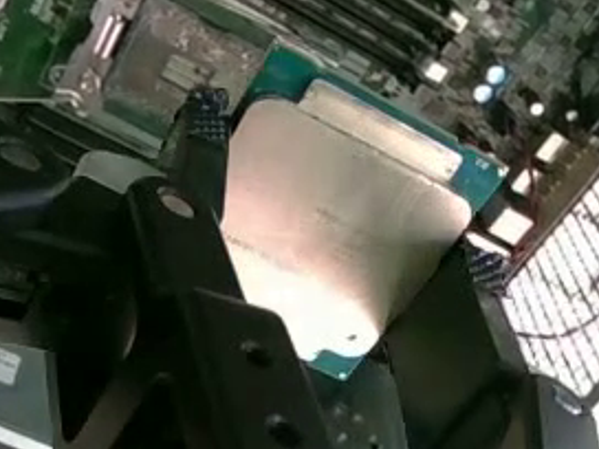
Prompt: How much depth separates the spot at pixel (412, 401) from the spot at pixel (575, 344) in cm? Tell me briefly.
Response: 17.4 cm farther.

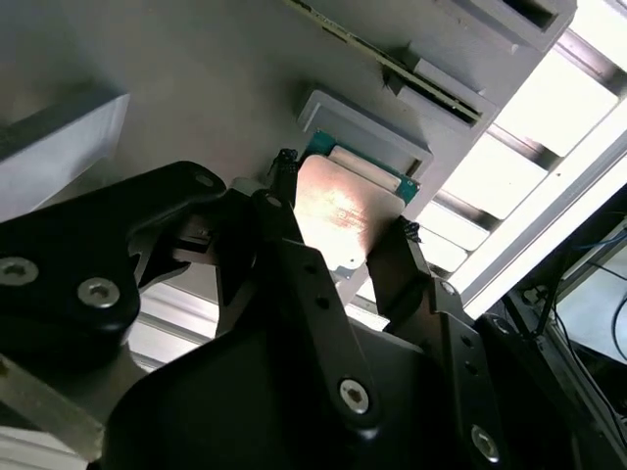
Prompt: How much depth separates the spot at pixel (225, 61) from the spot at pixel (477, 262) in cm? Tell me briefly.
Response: 6.0 cm farther.

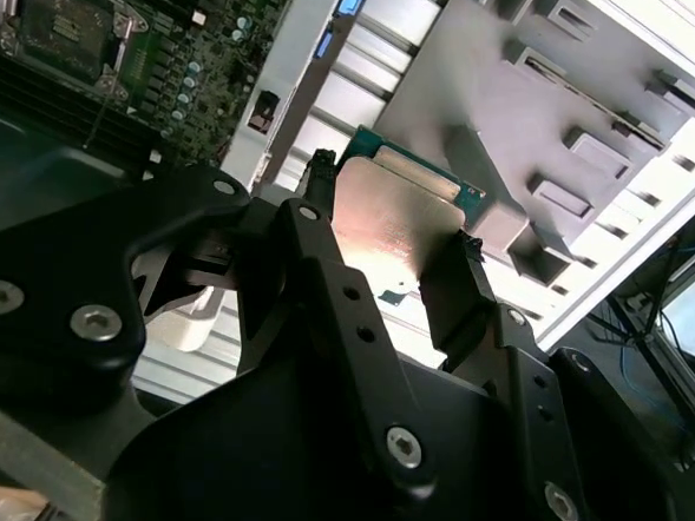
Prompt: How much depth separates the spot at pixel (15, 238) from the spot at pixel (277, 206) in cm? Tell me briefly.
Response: 4.7 cm farther.

